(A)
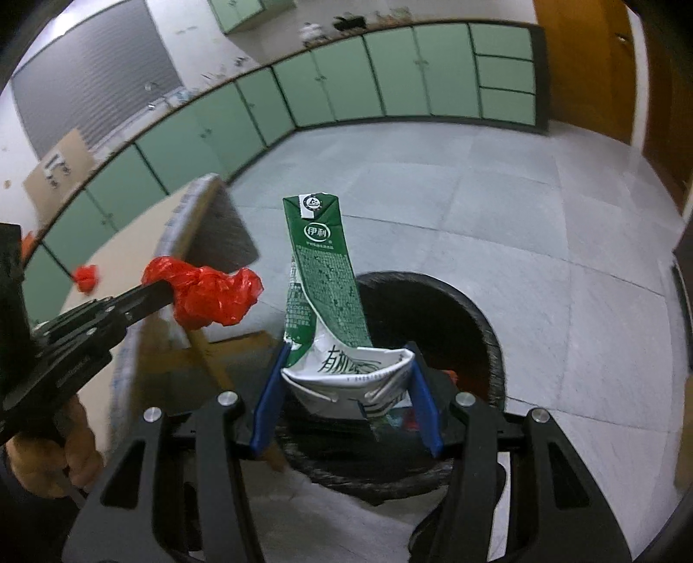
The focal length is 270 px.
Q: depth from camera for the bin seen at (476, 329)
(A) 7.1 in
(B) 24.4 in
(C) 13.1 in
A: (C)
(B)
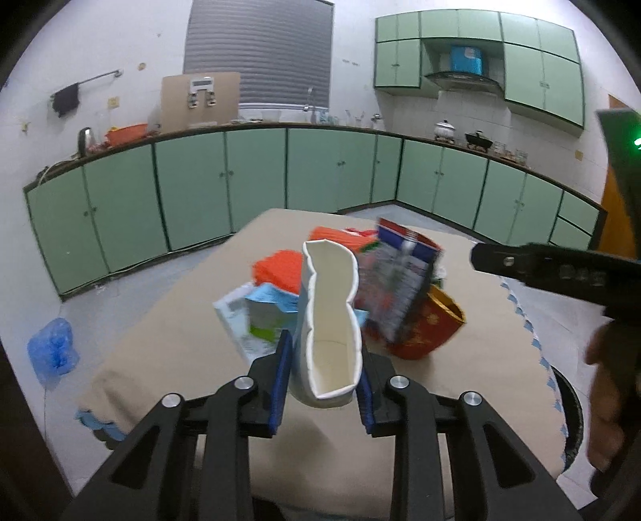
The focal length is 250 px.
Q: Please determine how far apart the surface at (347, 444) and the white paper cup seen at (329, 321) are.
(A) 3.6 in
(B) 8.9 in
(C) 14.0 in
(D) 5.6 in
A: (D)
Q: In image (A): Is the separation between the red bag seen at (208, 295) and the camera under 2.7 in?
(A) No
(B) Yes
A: (A)
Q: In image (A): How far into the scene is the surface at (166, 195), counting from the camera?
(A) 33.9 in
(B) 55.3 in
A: (B)
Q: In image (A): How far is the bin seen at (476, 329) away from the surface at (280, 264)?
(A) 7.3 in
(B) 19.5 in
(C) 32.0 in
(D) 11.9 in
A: (C)
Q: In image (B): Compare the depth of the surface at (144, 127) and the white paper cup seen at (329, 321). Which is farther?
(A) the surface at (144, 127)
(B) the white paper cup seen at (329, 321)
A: (A)
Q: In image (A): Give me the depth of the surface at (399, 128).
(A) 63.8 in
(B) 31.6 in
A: (A)
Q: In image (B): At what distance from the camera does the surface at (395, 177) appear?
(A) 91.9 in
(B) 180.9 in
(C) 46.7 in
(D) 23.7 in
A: (A)
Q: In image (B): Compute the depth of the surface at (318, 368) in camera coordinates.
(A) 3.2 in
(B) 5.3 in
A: (A)
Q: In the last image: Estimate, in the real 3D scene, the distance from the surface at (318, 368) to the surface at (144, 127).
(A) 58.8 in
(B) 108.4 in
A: (A)
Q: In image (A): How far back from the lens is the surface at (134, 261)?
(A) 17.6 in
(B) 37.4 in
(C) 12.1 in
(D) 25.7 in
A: (C)
